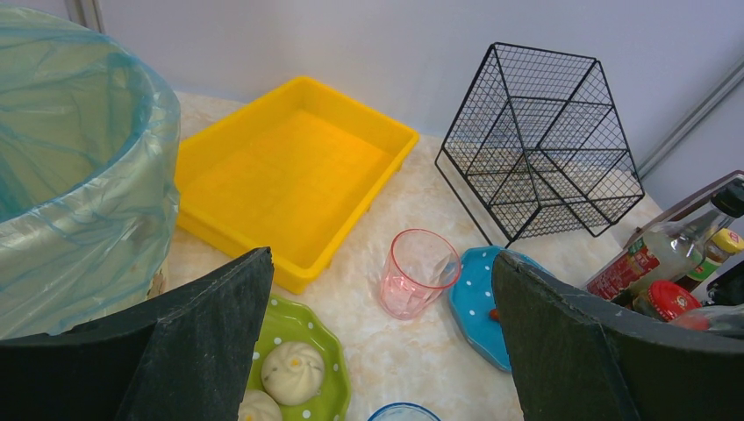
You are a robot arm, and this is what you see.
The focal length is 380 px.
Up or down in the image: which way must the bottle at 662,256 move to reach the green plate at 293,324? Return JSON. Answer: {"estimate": "down"}
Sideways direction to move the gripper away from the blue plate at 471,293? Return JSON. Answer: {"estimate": "left"}
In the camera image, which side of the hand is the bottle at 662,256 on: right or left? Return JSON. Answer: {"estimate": "right"}
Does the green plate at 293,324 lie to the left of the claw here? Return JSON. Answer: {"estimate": true}
